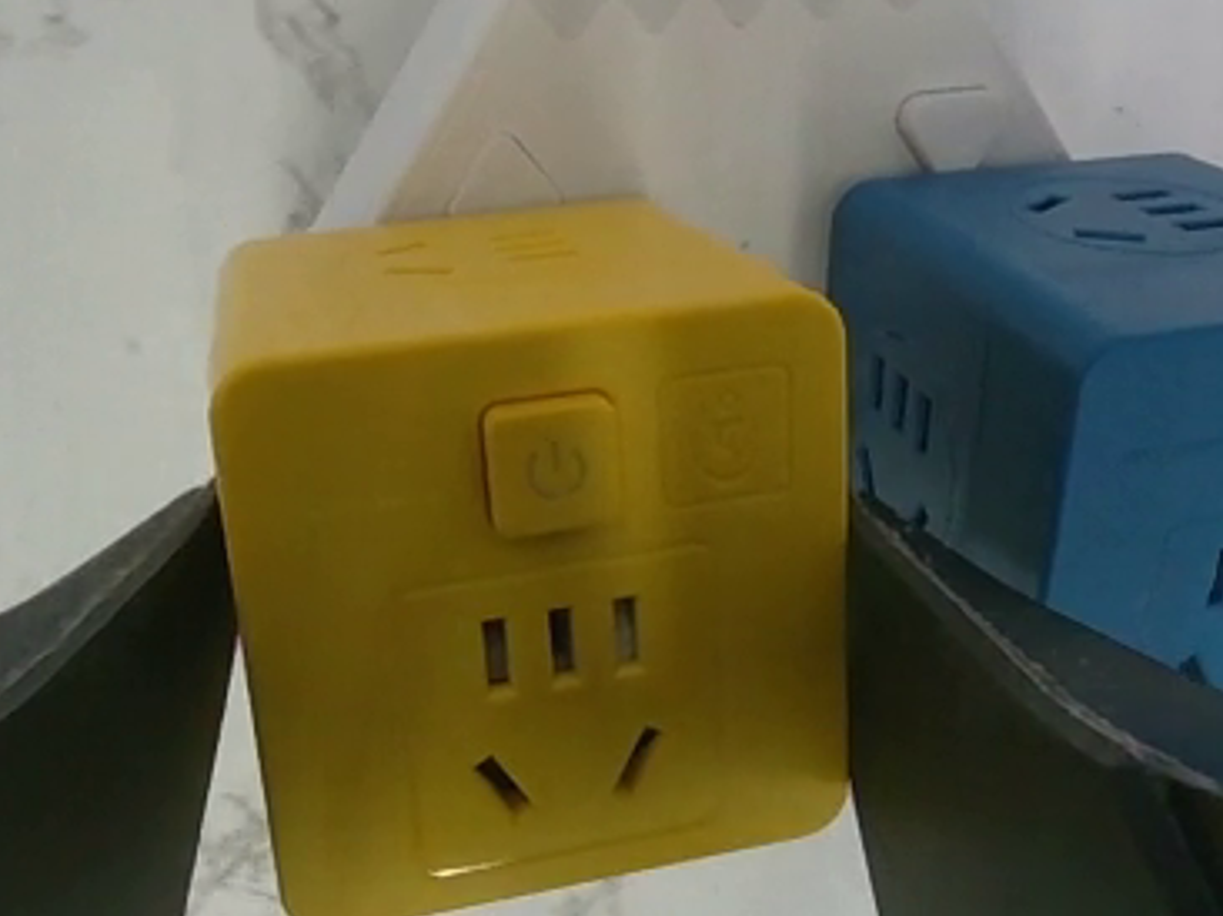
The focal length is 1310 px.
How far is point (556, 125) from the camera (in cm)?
18.0
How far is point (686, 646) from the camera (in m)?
0.128
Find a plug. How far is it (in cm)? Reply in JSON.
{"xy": [1204, 409], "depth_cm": 14.3}
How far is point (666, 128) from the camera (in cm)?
18.4
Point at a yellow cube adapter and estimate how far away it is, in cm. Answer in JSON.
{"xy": [529, 449], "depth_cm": 11.9}
